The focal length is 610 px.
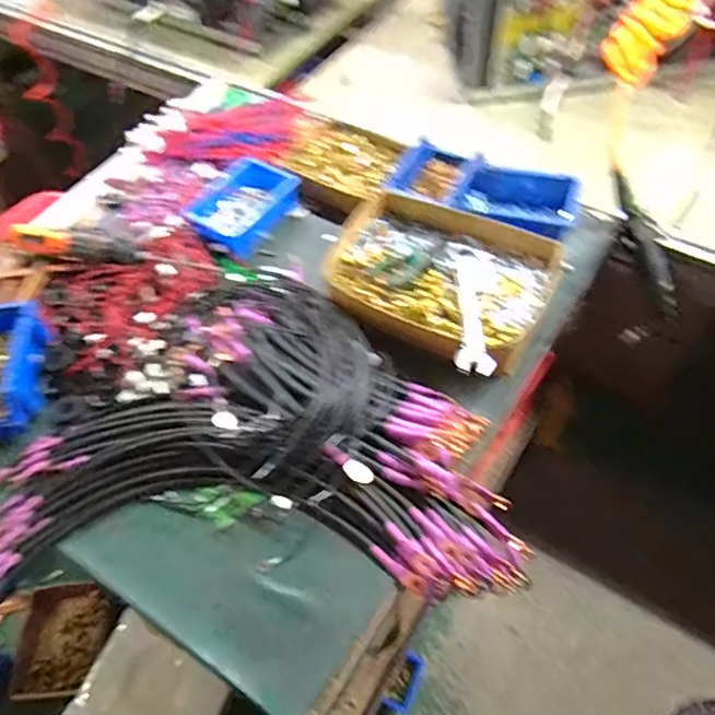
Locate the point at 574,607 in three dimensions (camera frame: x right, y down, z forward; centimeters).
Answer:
(46.0, 53.0, 129.4)

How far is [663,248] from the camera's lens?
0.878 m

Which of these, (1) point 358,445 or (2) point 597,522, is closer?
(1) point 358,445

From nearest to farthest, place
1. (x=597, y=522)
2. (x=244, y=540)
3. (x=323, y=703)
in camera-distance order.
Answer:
(x=323, y=703) < (x=244, y=540) < (x=597, y=522)

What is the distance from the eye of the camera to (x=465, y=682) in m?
1.214

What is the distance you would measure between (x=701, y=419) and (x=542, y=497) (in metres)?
0.424

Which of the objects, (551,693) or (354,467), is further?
(551,693)

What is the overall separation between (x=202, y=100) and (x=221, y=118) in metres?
0.082

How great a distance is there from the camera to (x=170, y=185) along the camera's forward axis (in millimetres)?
967

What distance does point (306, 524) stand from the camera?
0.644 meters

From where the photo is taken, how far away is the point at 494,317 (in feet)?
2.405

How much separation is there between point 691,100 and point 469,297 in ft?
2.143

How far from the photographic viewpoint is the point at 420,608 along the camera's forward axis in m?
0.988

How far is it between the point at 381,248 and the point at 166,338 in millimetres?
303

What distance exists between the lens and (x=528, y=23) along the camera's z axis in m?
1.022

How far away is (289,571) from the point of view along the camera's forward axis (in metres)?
0.622

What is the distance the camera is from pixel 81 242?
2.746 feet

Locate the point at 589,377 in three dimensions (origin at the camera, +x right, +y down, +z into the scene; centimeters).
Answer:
(61.3, 5.3, 160.9)

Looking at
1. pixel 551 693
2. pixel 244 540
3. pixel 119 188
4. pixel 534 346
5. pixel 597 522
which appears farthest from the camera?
pixel 597 522

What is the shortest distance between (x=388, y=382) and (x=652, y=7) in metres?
0.585

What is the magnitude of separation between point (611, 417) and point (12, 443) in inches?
53.40

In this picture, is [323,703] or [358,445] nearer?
[323,703]

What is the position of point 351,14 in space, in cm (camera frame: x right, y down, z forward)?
(-1.3, -72.1, 128.2)
